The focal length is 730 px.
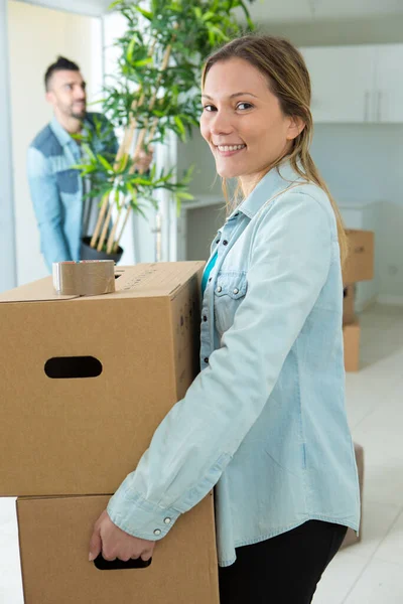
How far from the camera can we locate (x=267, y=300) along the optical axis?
1.03 m

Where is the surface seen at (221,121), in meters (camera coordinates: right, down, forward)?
(0.03, -0.30, 1.22)

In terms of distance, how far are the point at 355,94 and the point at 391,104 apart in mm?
329

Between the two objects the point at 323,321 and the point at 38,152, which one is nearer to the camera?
the point at 323,321

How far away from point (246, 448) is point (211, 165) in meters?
6.60

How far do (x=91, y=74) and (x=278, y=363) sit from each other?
4297 mm

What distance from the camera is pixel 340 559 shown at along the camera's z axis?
261cm

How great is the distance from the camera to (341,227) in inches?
50.1

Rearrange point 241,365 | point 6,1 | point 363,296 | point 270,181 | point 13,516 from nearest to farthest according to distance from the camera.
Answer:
1. point 241,365
2. point 270,181
3. point 13,516
4. point 6,1
5. point 363,296

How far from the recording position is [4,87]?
407 centimetres

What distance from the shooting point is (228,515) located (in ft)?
3.72

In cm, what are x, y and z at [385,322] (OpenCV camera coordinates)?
(163, 18, 648)

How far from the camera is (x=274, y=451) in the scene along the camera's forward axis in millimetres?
1136

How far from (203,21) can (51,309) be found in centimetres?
364

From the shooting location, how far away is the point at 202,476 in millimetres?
1028

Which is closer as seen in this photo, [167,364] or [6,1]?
[167,364]

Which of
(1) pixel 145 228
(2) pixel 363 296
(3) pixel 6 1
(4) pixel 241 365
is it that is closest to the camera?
(4) pixel 241 365

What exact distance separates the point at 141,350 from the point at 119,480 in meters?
0.20

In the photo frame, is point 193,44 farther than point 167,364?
Yes

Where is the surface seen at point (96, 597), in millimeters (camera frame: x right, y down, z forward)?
(-162, 455, 1124)

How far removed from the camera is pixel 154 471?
102cm

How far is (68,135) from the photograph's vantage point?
461cm

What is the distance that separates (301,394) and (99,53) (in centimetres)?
436
